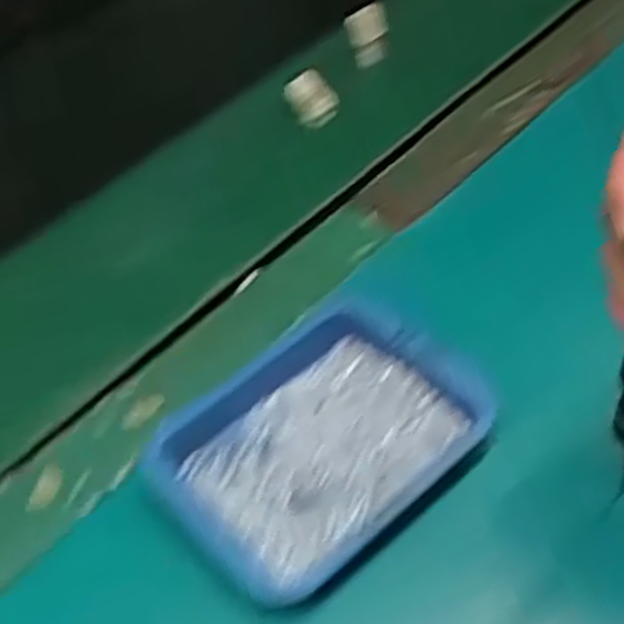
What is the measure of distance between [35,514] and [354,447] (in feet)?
0.549

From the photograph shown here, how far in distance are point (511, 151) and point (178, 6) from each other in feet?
1.480

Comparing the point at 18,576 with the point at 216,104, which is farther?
the point at 216,104

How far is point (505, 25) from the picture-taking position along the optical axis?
2.894 ft

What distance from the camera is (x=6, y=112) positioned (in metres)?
0.868

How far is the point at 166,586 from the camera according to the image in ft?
1.403

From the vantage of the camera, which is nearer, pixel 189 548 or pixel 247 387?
pixel 189 548

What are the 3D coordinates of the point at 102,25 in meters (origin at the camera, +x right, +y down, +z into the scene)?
(-0.197, -0.270, 0.875)

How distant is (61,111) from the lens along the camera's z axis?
0.922 metres

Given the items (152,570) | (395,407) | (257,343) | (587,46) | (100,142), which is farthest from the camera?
(100,142)

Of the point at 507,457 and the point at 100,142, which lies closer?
the point at 507,457

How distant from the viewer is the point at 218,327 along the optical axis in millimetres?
547

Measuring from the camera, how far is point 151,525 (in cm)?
45.7

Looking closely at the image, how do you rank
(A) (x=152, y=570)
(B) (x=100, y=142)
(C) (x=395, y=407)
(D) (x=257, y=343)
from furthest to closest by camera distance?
(B) (x=100, y=142), (D) (x=257, y=343), (C) (x=395, y=407), (A) (x=152, y=570)

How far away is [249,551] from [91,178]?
2.146 feet

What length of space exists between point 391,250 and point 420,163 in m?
0.094

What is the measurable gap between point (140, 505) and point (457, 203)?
27.8 cm

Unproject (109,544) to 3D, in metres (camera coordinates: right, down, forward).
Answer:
(-0.099, 0.114, 0.451)

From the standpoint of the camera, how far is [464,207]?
59.1cm

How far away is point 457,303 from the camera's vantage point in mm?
526

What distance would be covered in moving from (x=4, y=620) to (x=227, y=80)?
749 mm

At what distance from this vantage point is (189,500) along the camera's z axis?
467mm

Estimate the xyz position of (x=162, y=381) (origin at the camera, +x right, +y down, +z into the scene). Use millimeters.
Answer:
(-85, 40, 524)
